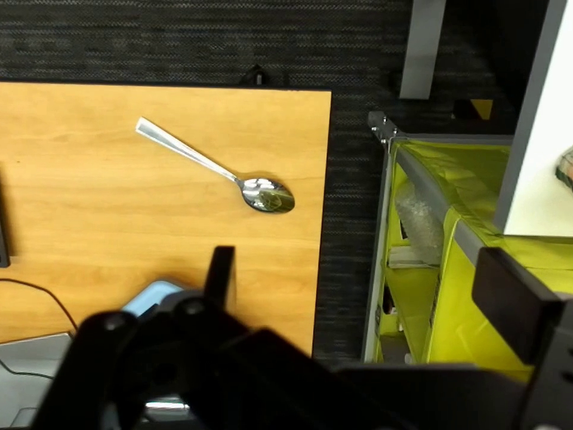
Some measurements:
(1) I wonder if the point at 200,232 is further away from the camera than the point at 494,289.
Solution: Yep.
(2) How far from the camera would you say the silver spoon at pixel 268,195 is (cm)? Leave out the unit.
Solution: 50.7
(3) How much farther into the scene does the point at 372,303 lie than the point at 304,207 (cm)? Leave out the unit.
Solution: 65.1
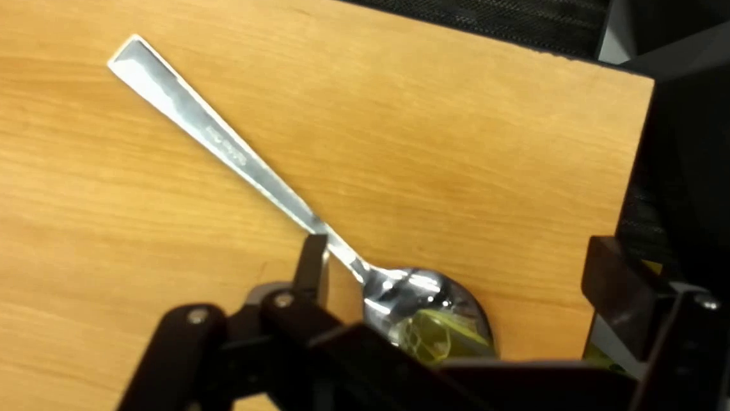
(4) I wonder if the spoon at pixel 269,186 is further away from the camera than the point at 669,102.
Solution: Nope.
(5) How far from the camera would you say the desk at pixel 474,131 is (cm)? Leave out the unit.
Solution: 19.2
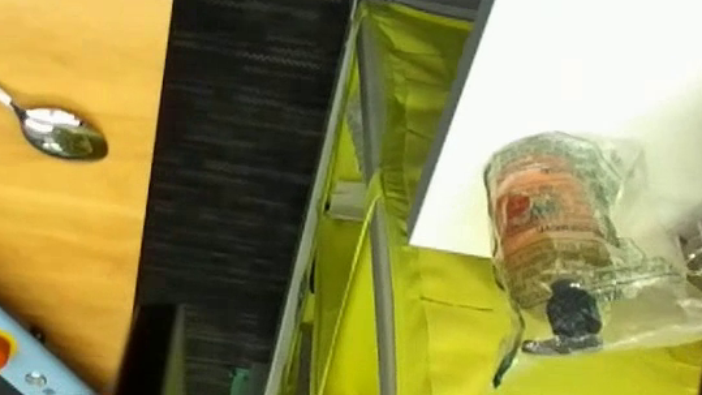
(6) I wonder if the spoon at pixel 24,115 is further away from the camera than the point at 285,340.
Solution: Nope.
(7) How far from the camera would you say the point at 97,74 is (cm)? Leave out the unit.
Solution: 65.4
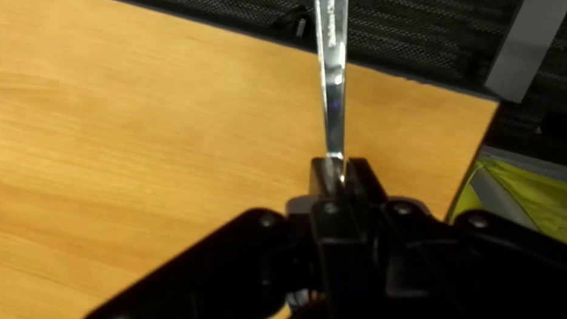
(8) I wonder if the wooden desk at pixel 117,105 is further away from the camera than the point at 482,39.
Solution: Nope.
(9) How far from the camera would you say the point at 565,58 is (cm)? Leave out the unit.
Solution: 88.3
